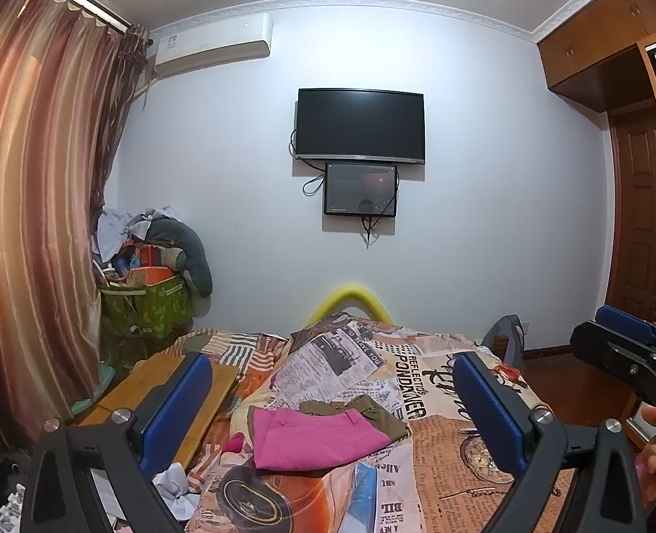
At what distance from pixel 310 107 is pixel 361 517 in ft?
5.692

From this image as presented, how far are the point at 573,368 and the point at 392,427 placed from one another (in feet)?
6.603

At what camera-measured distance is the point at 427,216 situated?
5.322 ft

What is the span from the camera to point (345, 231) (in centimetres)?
166.7

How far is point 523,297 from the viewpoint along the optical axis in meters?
1.668

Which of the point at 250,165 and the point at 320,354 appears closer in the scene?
the point at 320,354

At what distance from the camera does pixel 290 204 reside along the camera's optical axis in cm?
165.9

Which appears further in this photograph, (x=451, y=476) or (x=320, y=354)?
(x=320, y=354)

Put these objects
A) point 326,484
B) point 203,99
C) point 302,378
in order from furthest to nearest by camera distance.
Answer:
point 203,99, point 302,378, point 326,484

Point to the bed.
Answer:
(450, 510)

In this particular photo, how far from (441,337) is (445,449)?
53.4 cm

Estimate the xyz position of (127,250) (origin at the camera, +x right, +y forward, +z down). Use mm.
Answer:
(-1217, 1458, -100)

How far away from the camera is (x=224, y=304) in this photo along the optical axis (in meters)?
1.775

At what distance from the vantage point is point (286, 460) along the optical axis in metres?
0.430

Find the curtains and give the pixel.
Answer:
[24,203]

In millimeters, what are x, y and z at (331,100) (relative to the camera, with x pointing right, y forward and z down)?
(17, 1468, -947)

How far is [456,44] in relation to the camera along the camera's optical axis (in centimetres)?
140.5

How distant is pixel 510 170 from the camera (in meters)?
1.538

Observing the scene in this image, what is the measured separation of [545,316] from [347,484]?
80.39 inches
